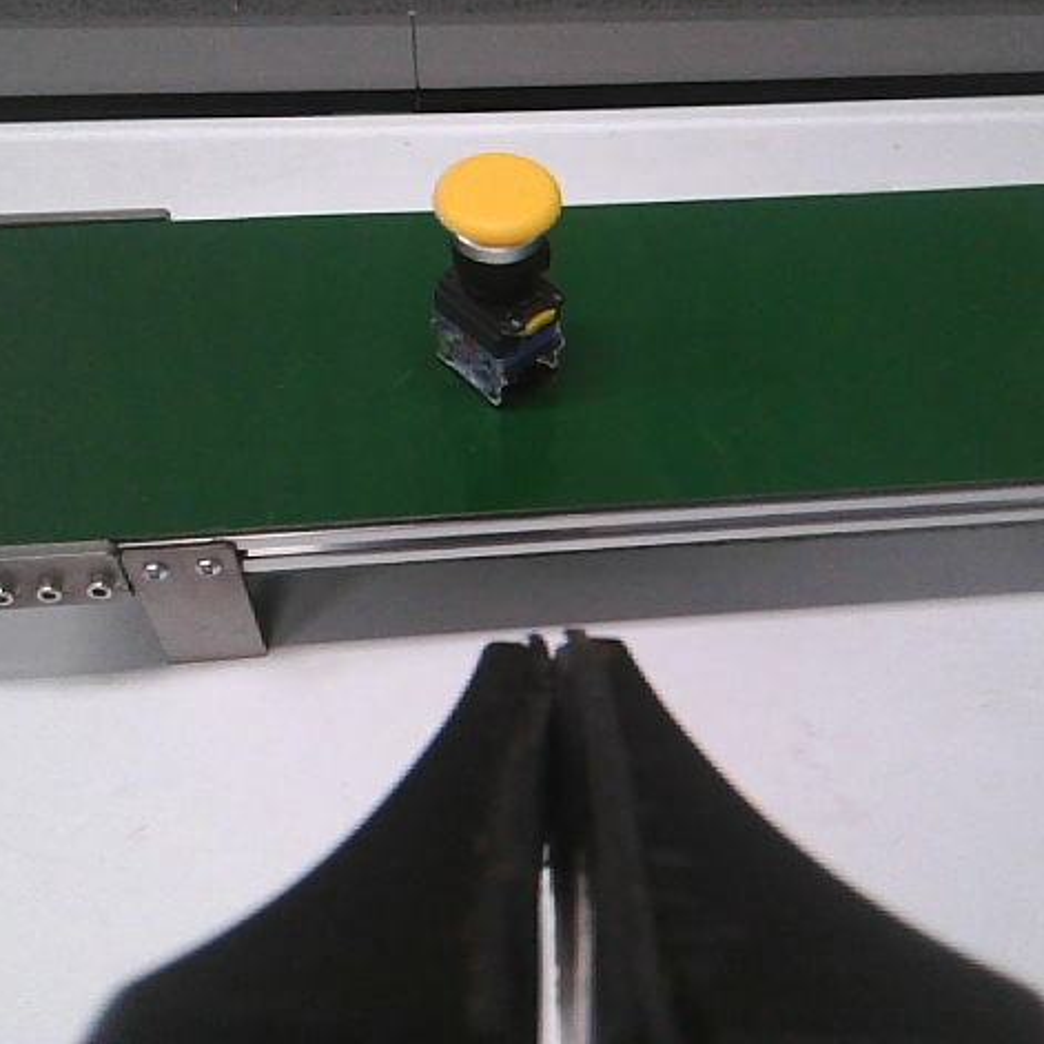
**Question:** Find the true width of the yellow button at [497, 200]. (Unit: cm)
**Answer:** 3.6

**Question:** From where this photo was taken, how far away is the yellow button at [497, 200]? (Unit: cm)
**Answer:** 31.8

